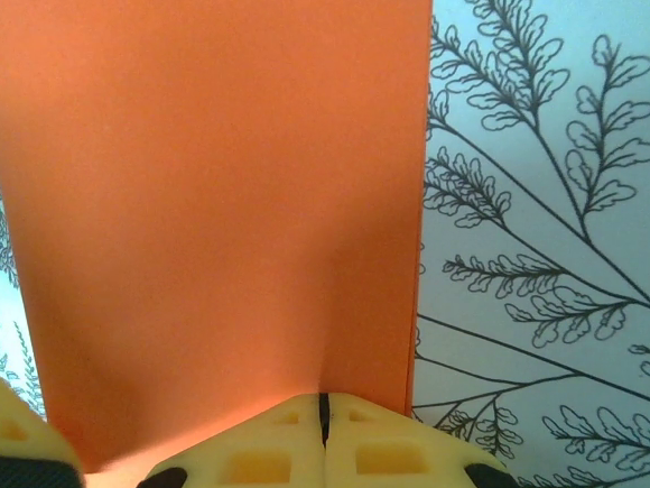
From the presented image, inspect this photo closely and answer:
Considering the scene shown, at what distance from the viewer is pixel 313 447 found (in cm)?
6.7

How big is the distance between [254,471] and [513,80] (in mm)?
72

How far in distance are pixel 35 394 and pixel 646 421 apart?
0.197 meters

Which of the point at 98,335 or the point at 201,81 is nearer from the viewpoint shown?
the point at 201,81

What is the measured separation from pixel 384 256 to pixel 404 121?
23 mm

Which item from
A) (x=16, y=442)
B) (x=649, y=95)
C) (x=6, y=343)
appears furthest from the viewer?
(x=6, y=343)

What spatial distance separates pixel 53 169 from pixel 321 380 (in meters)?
0.085

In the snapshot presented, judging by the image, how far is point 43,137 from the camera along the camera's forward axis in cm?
10.7

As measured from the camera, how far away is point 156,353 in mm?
113

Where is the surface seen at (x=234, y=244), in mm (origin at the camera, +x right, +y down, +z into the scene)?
(-19, 0, 91)

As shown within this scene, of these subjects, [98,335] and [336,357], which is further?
[98,335]

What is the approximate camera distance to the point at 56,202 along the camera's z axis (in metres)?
0.113

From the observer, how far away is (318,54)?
74 mm

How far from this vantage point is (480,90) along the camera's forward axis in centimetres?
6.5

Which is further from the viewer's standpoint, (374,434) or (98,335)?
(98,335)

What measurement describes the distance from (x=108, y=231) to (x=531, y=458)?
0.103 m

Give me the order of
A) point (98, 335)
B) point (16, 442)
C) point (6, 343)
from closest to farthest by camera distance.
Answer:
point (16, 442)
point (98, 335)
point (6, 343)

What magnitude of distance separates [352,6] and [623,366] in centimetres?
6.9

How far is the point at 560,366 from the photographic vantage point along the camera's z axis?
0.068 m

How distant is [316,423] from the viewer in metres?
0.076

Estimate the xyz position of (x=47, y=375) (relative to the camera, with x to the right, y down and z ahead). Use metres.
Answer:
(-0.087, 0.041, 0.134)

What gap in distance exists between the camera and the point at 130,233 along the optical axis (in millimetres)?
105

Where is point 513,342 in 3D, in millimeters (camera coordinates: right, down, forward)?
(31, 16, 71)
